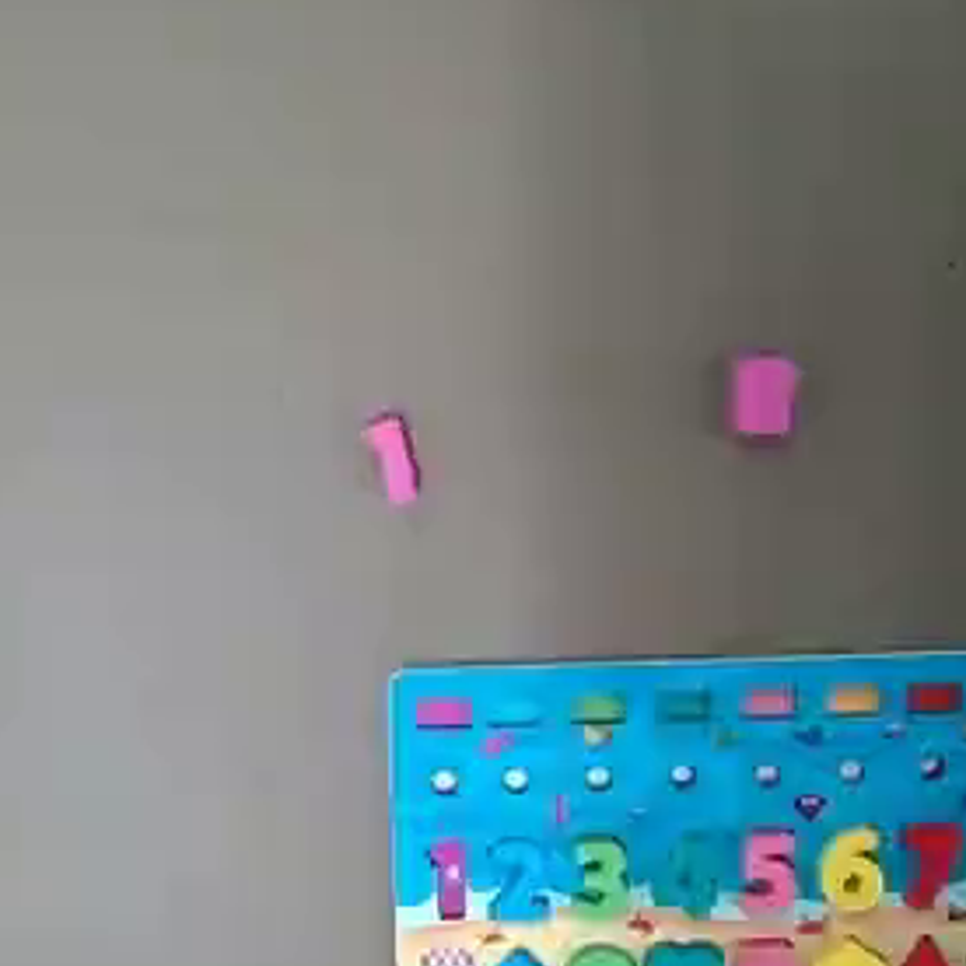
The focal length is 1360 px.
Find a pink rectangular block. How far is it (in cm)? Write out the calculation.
Location: (764, 379)
Opposite edges: (760, 440), (767, 356)
Span in pixels = √((767 - 760)² + (440 - 356)²) = 84 px
Actual span ≈ 3.6 cm
Distance from the camera = focal length × actual span / span in pixels = 1360 × 3.6 / 84 = 58.3 cm
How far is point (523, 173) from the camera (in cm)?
59.1
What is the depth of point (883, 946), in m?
0.64
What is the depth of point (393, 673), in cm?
62.3
